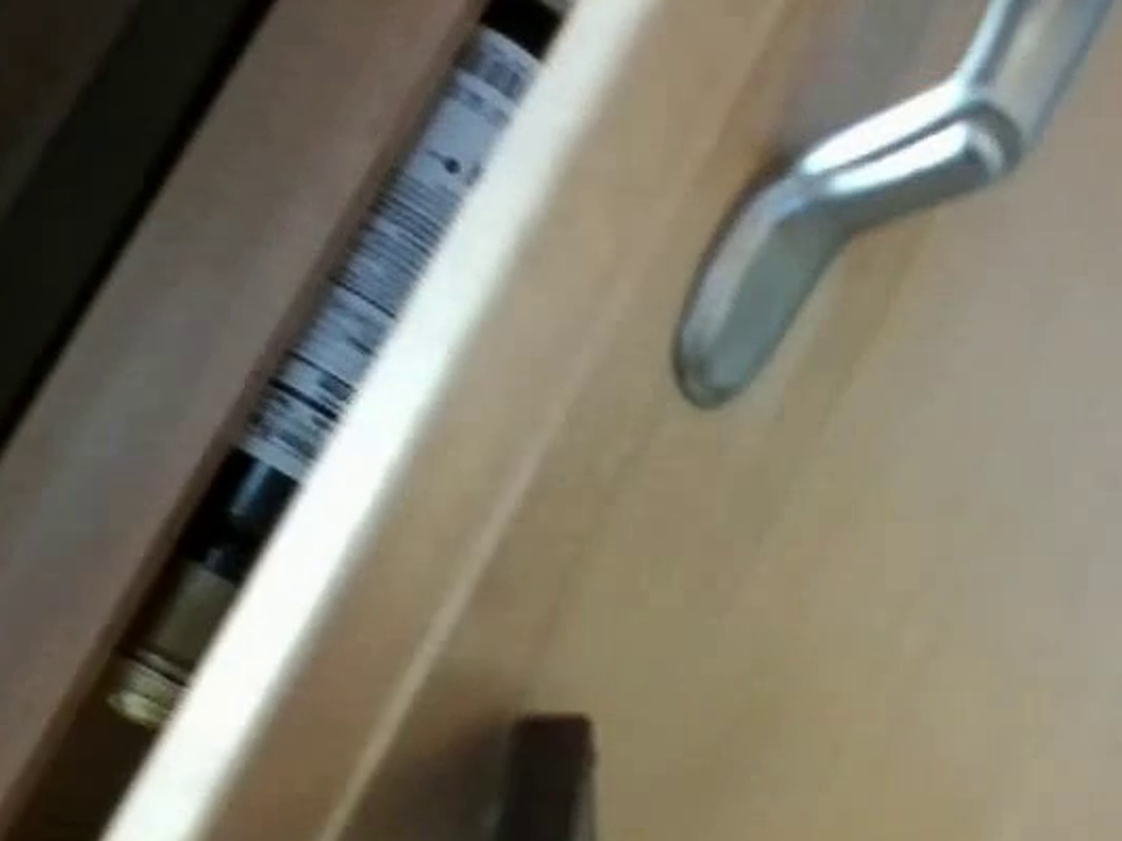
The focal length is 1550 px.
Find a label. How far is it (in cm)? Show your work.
Location: (300, 390)
Edges: (268, 465), (509, 40)
Apparent size = √((509 − 268)² + (465 − 40)²) = 489 px
Physical size ≈ 14.0 cm
Depth = focal length × physical size ÷ apparent size = 1550 × 14.0 ÷ 489 = 44.4 cm
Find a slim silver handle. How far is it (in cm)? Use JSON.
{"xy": [929, 148], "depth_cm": 16.9}
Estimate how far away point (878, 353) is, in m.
0.208
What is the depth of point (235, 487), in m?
0.419
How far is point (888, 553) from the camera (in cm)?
22.6
